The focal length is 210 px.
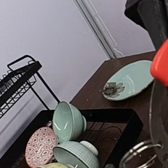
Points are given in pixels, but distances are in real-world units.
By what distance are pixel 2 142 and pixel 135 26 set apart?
0.673 meters

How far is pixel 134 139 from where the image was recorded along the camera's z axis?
0.436 m

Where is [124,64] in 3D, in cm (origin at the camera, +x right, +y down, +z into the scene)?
(16.1, -7.6, 82.4)

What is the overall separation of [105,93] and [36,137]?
26.5cm

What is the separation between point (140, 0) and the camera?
148mm

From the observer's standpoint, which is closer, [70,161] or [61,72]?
[70,161]

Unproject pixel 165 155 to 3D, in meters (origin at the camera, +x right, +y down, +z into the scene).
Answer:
(0.042, 0.039, 0.101)

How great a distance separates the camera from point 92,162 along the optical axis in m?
0.386

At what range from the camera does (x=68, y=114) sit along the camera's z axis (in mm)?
563

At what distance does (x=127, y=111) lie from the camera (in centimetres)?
46.7

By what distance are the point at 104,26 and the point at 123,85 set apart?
0.360 metres

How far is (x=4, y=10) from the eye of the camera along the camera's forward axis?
688 millimetres

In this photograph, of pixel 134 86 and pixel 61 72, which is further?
pixel 61 72

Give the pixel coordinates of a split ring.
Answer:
(139, 154)

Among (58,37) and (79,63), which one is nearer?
(58,37)

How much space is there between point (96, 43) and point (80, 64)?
0.143 metres

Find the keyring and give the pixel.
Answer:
(161,134)

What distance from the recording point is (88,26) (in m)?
0.934

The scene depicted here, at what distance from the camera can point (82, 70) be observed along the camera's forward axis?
35.22 inches
